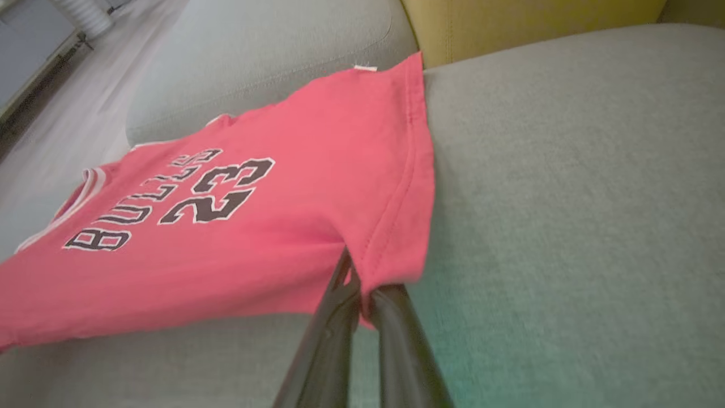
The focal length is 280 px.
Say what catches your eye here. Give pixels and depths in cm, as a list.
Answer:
- jersey (226, 226): 19.0 cm

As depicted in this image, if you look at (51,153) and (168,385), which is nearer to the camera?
(168,385)

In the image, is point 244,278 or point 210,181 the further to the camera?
point 210,181

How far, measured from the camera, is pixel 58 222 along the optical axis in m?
0.242

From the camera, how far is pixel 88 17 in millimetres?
2216

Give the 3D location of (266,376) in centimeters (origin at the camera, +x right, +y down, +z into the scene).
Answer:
(-5.6, 8.7, 16.0)

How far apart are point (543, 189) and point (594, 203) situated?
2.8cm

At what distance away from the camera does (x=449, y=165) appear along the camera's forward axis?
0.202 meters

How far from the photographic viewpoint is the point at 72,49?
2232 millimetres

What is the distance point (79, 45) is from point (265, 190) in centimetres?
345.7

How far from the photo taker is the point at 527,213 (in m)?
0.170

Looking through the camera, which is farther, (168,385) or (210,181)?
(210,181)

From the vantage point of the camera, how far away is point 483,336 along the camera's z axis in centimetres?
14.4

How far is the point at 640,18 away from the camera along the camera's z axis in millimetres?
325

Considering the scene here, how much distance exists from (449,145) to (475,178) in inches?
1.47

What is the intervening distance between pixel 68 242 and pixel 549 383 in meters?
0.351

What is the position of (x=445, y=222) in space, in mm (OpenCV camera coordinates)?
(53, -3, 179)

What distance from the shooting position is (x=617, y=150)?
177 millimetres
